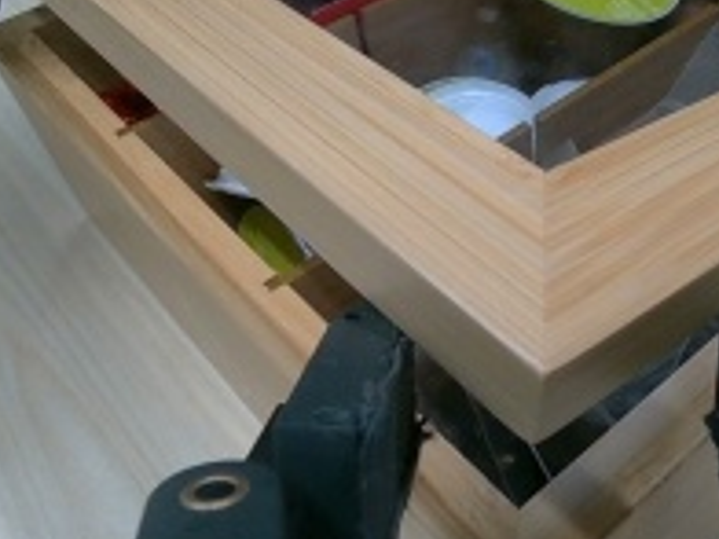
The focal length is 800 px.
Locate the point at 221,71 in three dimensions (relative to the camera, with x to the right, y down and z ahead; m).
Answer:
(-0.019, -0.028, 0.118)

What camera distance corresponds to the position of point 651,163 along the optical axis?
94 mm

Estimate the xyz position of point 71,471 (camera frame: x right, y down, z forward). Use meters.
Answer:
(-0.077, 0.056, 0.231)

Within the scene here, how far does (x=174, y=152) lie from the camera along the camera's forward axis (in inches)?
8.16

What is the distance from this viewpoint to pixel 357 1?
228 mm

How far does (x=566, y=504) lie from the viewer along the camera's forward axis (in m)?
0.115

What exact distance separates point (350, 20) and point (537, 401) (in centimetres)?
17.2

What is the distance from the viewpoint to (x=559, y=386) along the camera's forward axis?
74mm

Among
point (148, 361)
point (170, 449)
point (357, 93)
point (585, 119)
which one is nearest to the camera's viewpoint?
point (357, 93)

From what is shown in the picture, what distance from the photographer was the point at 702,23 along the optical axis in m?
0.198

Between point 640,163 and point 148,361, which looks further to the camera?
point 148,361

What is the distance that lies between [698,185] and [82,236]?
248mm

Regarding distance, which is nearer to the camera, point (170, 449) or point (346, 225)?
point (346, 225)

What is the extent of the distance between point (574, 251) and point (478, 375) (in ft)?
0.055

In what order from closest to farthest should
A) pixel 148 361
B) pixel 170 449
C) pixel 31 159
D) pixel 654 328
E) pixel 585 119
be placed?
pixel 654 328, pixel 585 119, pixel 170 449, pixel 148 361, pixel 31 159

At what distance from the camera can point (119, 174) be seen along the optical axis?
20.1 centimetres

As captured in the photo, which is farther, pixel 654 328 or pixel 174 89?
pixel 174 89

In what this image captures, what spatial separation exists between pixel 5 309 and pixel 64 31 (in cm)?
9.2

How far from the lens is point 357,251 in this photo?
0.304 feet

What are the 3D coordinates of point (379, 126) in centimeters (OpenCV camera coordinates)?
(0.3, -1.8, 10.3)

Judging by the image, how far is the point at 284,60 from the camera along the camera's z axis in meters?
0.121

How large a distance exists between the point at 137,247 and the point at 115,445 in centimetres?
5.6

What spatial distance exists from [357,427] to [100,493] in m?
0.175
